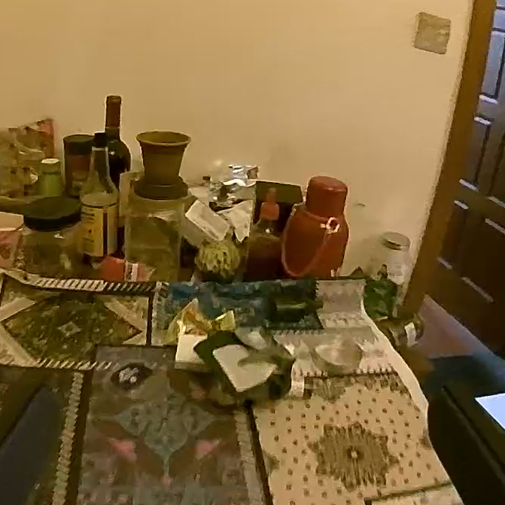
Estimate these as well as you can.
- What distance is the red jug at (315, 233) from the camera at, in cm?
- about 70.0cm
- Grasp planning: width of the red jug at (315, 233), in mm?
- about 97mm
